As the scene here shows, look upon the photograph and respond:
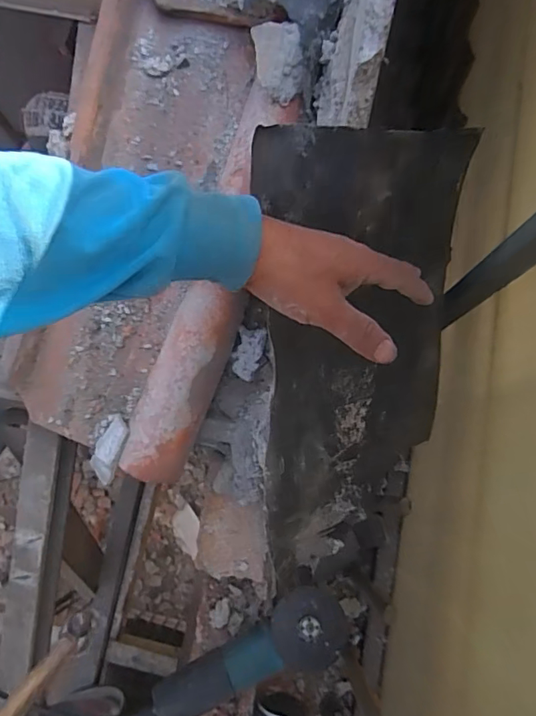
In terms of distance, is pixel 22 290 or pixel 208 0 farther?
pixel 208 0

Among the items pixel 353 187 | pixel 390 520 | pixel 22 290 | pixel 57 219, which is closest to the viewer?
pixel 57 219

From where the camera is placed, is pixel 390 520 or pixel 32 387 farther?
pixel 390 520

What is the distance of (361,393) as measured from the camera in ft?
1.60

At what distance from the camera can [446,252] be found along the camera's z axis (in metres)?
0.48

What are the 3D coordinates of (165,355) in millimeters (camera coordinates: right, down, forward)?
(-107, -2, 522)

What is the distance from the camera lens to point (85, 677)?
1037mm

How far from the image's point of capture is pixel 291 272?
31.3 centimetres

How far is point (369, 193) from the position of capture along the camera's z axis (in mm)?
396

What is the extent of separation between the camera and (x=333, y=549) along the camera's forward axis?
64.3 centimetres

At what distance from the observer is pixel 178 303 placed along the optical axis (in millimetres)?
529

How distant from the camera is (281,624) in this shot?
69.8cm

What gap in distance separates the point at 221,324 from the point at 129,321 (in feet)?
0.34

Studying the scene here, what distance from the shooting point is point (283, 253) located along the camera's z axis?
0.31 meters

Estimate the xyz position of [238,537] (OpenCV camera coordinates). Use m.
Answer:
(-0.036, 0.219, 0.614)

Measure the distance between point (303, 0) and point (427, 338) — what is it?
0.32m

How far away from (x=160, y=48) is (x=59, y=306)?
0.34 m

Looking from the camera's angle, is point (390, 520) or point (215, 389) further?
point (390, 520)

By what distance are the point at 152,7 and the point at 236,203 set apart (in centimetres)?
31.6

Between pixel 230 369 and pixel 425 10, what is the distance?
3.013 ft

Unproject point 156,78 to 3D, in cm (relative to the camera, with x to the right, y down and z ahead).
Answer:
(-10.9, -27.4, 49.2)

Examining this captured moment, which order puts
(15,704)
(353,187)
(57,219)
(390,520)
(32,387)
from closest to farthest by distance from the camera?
(57,219) → (353,187) → (15,704) → (32,387) → (390,520)

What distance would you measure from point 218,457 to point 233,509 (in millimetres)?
65
